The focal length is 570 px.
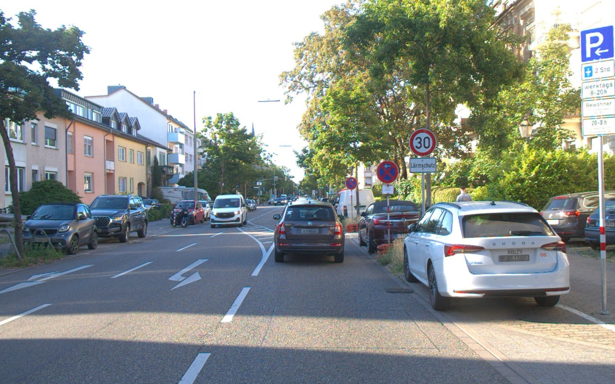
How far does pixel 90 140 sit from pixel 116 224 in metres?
31.2

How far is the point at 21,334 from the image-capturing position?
6.86m

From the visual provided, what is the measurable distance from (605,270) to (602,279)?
4.09 ft

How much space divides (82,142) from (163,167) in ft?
76.2

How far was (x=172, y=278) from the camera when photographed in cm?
1120

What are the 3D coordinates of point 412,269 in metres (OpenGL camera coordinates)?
(1.92, -1.36, -10.47)

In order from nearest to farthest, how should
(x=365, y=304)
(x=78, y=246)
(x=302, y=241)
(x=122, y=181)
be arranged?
(x=365, y=304) < (x=302, y=241) < (x=78, y=246) < (x=122, y=181)

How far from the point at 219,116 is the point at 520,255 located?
4758 cm

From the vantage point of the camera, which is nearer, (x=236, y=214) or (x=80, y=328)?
(x=80, y=328)

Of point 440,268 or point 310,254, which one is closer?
point 440,268

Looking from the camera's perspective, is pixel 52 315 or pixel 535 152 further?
pixel 535 152

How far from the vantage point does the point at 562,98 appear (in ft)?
77.1

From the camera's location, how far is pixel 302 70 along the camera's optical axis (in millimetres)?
36654

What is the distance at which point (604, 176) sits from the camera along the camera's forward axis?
18781 millimetres

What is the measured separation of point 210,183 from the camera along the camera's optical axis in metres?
73.9

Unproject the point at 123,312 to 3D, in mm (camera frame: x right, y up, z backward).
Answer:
(-2540, -1581, -7919)

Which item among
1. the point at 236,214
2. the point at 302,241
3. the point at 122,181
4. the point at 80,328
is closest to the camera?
the point at 80,328

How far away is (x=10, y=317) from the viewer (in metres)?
8.03

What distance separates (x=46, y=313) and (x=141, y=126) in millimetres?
73882

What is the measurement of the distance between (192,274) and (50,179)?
35071mm

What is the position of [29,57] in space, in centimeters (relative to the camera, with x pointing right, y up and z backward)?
(-763, 352, -1581)

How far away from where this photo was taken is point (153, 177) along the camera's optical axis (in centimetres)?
7081

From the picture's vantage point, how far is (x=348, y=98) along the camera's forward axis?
2824cm
